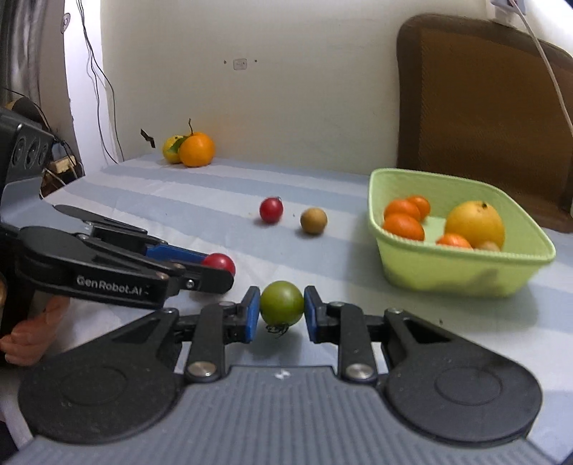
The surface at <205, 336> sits 7 cm from the camera.
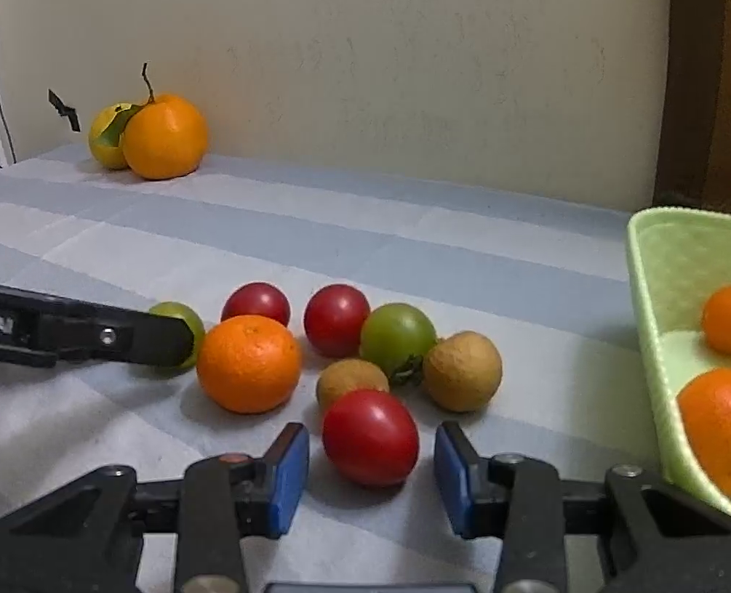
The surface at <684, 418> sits 13 cm from the camera.
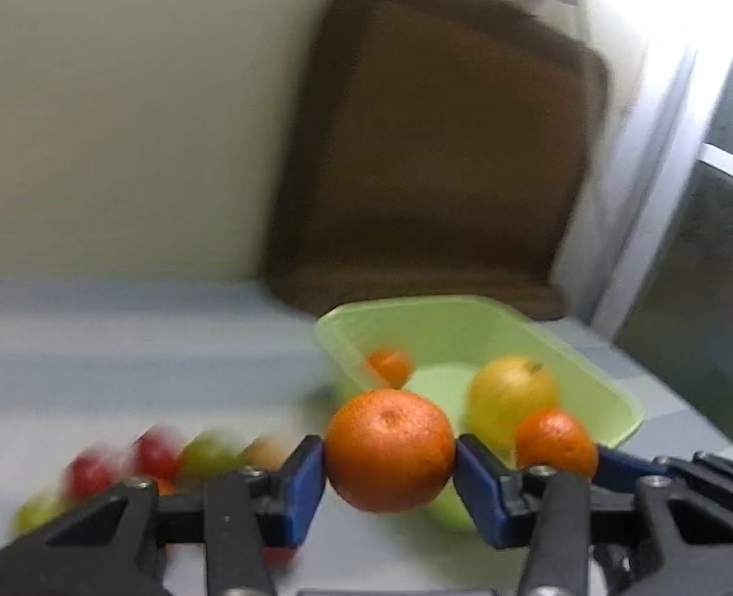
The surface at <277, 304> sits 45 cm from the camera.
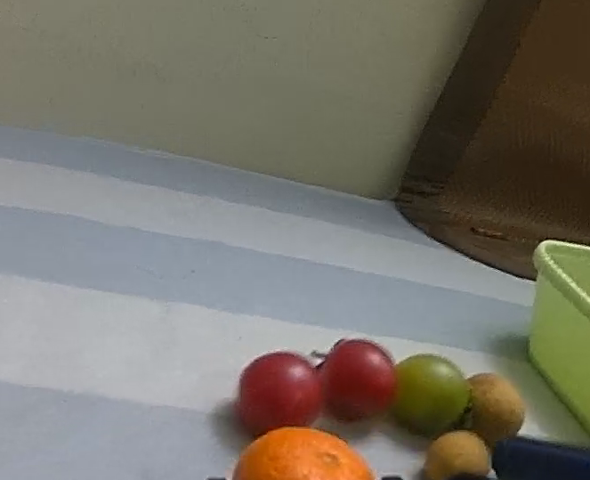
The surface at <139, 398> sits 21 cm from the camera.
